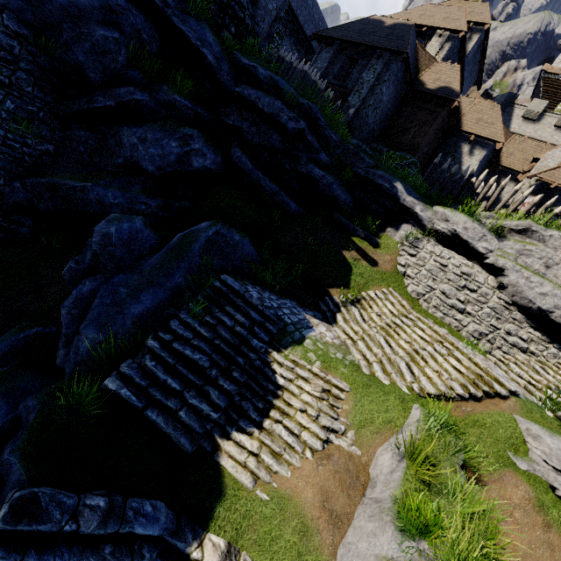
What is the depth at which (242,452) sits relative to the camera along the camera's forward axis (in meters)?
5.52

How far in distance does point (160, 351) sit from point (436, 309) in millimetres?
10885

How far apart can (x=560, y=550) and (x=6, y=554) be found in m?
8.41

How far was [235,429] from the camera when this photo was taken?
5.86 m

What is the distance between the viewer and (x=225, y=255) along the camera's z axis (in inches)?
353

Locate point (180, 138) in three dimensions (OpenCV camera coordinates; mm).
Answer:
(-3385, -4775, 9461)

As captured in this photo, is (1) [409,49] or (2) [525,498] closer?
(2) [525,498]

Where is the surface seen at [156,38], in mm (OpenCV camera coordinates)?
(-4215, -8236, 9531)

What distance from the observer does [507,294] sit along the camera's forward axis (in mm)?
11000

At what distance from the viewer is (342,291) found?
452 inches

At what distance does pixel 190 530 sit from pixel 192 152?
32.8 feet

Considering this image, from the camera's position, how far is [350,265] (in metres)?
12.3

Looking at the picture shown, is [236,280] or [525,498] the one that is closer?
[525,498]

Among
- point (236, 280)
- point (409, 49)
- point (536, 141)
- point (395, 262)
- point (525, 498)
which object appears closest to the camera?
point (525, 498)

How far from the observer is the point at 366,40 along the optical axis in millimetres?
17125

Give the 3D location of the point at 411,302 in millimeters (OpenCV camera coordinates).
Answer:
(5599, 955, 11984)

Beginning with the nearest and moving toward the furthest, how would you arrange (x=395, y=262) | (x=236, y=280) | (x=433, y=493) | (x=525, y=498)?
(x=433, y=493), (x=525, y=498), (x=236, y=280), (x=395, y=262)

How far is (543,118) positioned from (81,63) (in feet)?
131

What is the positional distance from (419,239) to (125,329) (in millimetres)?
12038

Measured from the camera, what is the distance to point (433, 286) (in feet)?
39.3

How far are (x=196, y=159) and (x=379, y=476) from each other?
1037 centimetres

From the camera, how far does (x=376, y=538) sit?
441 centimetres

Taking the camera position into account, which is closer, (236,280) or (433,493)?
(433,493)
